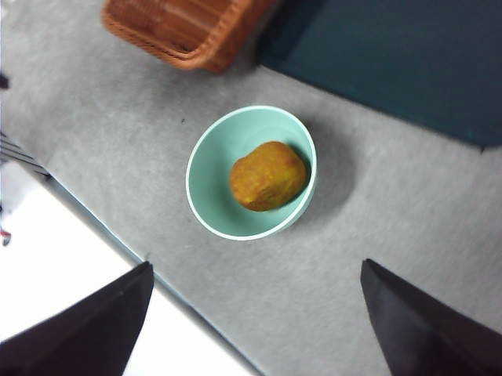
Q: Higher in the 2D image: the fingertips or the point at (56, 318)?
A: the fingertips
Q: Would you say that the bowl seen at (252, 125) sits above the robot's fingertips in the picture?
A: yes
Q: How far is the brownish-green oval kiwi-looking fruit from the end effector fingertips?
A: about 0.182 m
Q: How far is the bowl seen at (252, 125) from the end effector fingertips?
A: about 0.227 m
